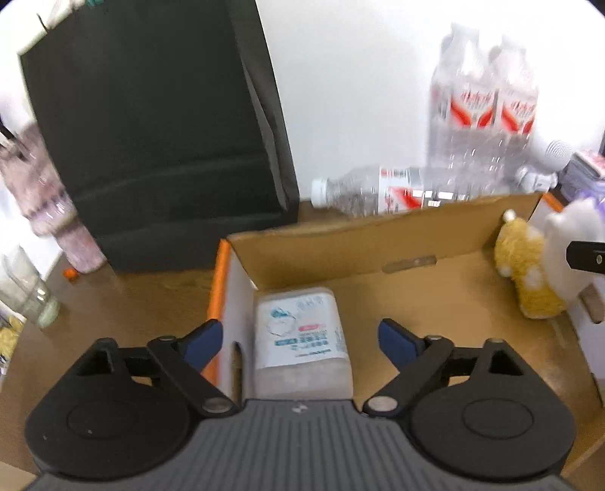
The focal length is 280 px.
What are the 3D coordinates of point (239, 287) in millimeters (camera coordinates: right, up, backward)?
(-49, -27, -220)

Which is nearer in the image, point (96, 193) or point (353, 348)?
point (353, 348)

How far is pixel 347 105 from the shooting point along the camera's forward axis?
28.6 centimetres

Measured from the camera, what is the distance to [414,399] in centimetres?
6.2

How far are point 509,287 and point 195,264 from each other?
0.331m

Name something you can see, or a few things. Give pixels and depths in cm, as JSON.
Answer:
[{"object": "black paper bag", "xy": [151, 132], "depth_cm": 19.4}, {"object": "open cardboard box", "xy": [378, 241], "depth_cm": 23.3}]

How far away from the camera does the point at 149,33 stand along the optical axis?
0.135 meters

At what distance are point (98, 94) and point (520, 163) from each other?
18.66 inches

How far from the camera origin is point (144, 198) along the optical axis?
9.57 inches

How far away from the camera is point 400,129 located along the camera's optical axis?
0.302 m

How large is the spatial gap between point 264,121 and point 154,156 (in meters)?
0.101

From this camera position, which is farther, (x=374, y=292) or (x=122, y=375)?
(x=374, y=292)

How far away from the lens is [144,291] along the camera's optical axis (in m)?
0.294

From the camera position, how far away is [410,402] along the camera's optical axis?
0.060m

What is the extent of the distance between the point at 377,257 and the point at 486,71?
0.779 ft

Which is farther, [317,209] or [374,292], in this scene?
[317,209]

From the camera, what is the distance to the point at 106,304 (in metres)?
0.288

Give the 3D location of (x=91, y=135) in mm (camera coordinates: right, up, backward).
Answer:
(-196, 110, -193)
